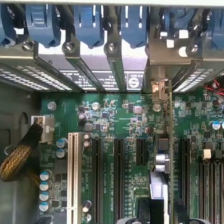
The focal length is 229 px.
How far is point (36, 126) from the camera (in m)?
0.17
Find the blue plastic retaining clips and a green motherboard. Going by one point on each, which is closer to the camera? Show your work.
Blue plastic retaining clips: at (89, 25), depth ≈ 9.5 cm
Green motherboard: at (113, 120), depth ≈ 22.0 cm
Depths: 9.5 < 22.0
Answer: blue plastic retaining clips
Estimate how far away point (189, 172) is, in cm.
21.6
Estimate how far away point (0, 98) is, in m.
0.16
